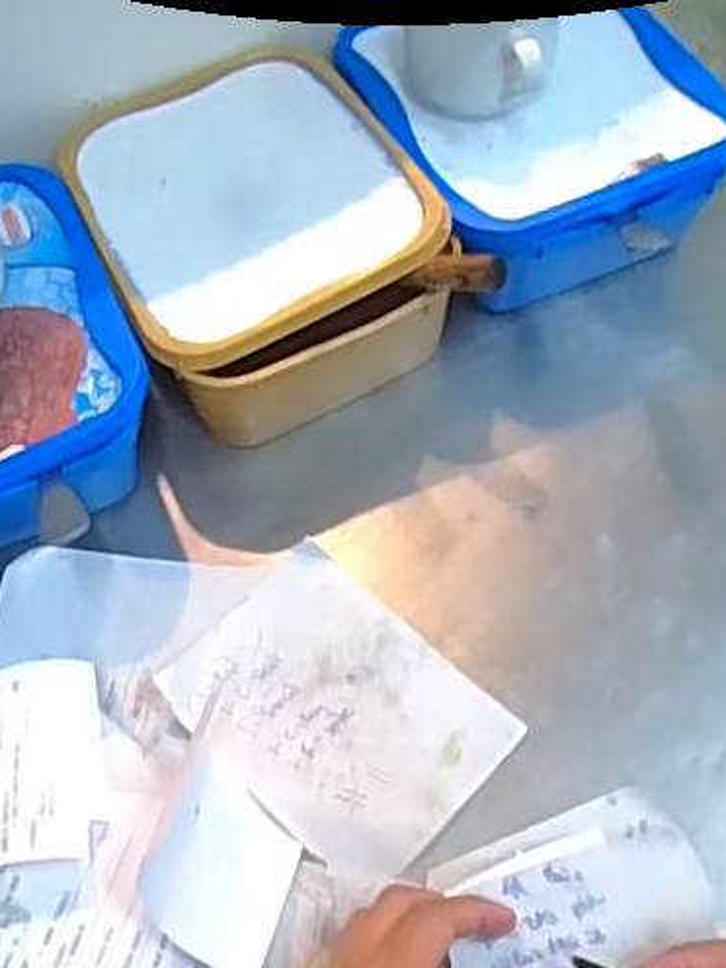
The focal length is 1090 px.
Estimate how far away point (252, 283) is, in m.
0.553
